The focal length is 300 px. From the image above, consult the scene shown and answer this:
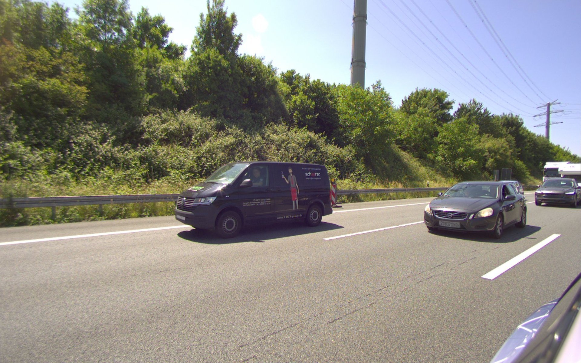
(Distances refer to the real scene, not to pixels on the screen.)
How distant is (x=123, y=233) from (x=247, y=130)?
1603 centimetres

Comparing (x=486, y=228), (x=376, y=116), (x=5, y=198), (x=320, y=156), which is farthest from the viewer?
(x=376, y=116)

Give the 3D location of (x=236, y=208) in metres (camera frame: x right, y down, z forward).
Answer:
(-1.30, 0.76, 7.84)

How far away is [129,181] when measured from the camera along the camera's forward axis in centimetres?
1382

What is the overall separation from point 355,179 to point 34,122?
20.3m

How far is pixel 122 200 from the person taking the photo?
1111 centimetres

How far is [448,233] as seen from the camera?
8033mm

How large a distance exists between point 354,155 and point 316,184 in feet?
67.9

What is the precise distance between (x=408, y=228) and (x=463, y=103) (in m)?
68.4

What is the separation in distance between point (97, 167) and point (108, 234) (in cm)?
724

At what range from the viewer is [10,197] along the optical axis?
910cm

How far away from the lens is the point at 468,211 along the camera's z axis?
24.8ft

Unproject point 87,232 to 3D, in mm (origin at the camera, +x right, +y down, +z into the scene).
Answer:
(-5225, 1375, 7894)

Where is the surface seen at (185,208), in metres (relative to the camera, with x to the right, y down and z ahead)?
(-2.59, 0.76, 7.74)

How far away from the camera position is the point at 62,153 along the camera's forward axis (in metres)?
13.7

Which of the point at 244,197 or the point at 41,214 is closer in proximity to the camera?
the point at 244,197

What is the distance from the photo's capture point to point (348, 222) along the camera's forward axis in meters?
10.0

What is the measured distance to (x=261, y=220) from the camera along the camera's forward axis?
8002 mm

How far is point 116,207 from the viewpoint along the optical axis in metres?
10.9

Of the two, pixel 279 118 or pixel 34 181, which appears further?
pixel 279 118

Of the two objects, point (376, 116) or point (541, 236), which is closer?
point (541, 236)

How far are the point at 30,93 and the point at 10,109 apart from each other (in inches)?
42.0

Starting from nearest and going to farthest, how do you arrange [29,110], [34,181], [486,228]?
[486,228] < [34,181] < [29,110]
